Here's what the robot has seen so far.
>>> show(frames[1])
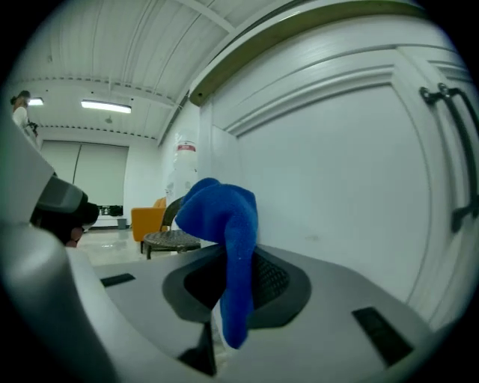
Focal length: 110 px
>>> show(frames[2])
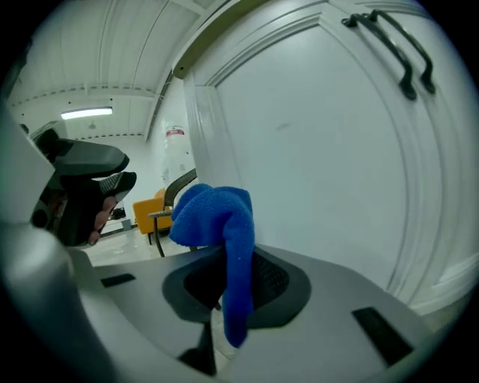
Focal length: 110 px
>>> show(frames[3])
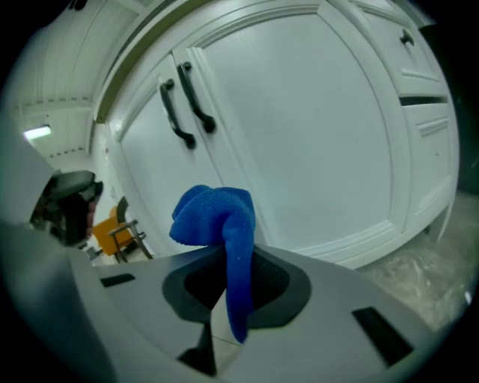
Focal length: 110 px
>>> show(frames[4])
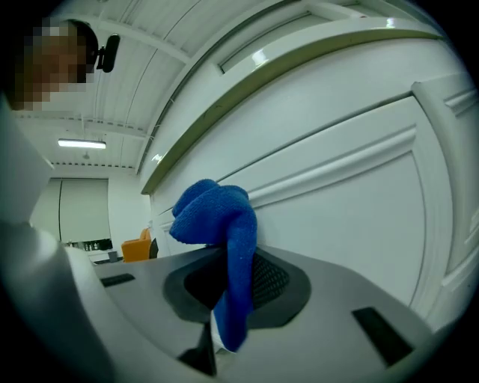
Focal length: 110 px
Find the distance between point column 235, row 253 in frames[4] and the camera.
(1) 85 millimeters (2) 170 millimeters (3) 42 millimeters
1

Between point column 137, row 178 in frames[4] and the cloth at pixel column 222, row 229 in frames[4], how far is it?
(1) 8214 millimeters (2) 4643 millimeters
2

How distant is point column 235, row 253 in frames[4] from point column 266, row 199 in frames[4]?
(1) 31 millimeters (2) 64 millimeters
2

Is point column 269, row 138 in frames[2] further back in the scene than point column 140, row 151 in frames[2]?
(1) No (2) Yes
1

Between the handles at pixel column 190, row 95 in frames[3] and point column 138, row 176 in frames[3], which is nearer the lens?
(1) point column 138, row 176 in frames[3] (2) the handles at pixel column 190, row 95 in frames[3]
2

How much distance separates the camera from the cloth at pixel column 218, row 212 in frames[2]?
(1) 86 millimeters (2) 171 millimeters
1

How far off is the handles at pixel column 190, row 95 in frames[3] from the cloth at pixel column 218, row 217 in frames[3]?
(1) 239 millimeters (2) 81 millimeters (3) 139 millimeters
3

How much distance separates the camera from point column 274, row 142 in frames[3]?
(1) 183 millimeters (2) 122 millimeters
2

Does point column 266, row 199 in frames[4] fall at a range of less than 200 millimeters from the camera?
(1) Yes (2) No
1

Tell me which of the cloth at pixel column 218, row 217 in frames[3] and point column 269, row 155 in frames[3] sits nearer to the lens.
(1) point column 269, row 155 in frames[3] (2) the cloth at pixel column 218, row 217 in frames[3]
2

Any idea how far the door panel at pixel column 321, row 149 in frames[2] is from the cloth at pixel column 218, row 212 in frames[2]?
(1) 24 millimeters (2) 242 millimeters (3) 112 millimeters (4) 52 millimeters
3

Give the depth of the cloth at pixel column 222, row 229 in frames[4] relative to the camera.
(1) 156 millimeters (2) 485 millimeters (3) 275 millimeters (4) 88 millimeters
4

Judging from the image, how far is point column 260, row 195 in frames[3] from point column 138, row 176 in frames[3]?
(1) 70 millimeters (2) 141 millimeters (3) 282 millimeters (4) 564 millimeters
3

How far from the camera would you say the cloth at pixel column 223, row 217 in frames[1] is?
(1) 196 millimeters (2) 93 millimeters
2

